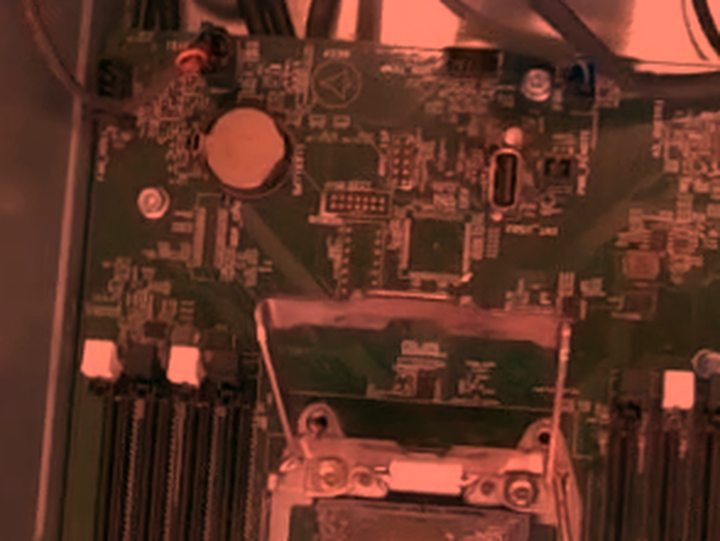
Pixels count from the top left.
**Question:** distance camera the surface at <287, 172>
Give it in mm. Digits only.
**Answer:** 250

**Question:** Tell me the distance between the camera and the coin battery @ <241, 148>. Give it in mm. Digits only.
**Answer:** 246

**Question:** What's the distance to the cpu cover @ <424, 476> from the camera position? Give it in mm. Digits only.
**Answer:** 228

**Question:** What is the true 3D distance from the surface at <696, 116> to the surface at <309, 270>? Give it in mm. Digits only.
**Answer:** 104

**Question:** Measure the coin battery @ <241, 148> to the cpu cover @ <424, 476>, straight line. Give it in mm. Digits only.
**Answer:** 92

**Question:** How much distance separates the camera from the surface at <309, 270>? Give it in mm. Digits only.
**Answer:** 247

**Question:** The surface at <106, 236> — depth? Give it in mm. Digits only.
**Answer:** 255

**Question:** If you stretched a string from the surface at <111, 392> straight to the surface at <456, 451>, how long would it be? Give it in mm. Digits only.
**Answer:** 85

